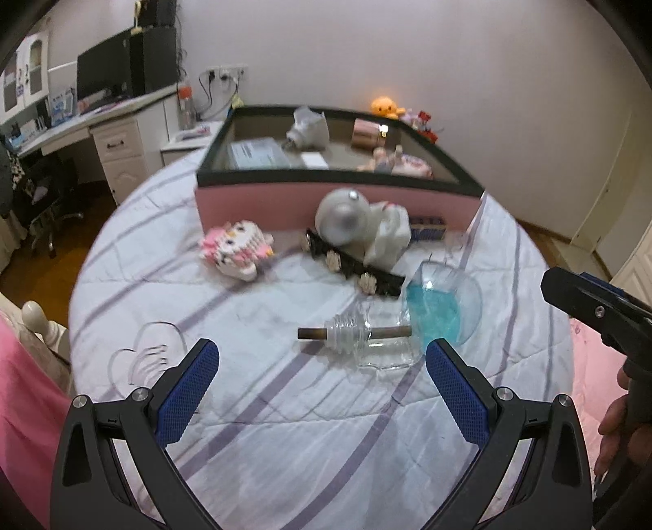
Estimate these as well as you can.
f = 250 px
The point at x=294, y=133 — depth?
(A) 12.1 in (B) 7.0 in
A
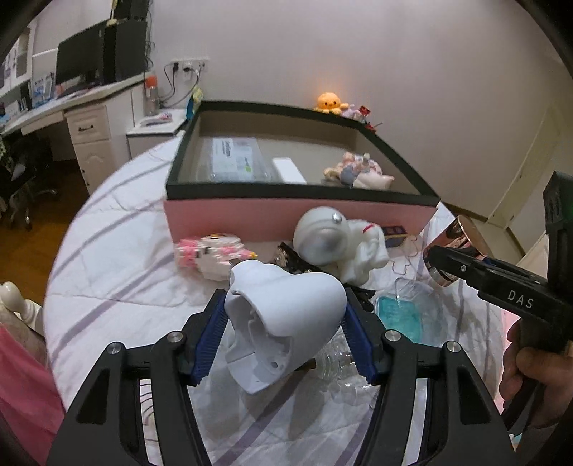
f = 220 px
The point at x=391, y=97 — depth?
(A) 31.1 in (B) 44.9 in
B
